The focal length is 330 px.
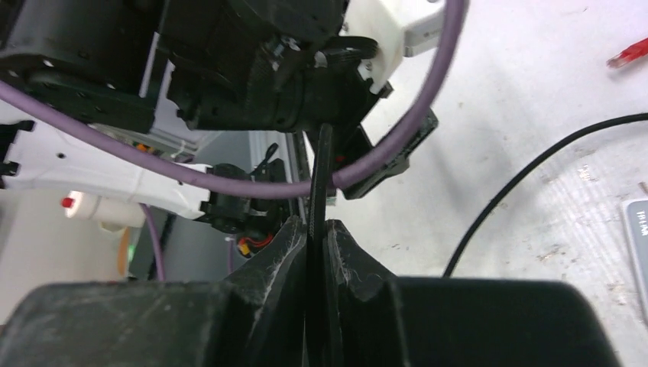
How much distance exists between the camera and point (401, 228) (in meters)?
0.414

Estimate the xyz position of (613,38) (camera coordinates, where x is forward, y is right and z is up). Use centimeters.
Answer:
(32.9, 29.3, 14.5)

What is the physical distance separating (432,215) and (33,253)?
1278 mm

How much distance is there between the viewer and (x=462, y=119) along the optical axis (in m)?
0.404

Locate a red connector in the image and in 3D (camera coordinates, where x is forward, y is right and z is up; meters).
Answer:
(631, 53), at (0.299, 0.283, 0.118)

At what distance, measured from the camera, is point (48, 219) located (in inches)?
44.27

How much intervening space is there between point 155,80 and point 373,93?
0.132m

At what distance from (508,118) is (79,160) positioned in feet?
1.539

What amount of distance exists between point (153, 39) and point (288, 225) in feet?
0.444

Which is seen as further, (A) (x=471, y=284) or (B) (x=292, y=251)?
(B) (x=292, y=251)

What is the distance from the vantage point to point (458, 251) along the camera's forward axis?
1.188ft

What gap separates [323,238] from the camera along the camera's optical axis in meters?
0.119

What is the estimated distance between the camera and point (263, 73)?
0.539ft

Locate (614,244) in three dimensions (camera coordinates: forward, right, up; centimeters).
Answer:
(28.5, 25.5, -5.3)

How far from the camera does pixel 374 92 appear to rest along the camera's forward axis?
0.222 meters

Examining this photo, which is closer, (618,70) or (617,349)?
(617,349)

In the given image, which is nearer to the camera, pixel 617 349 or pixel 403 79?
pixel 617 349

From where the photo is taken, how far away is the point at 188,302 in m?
0.031
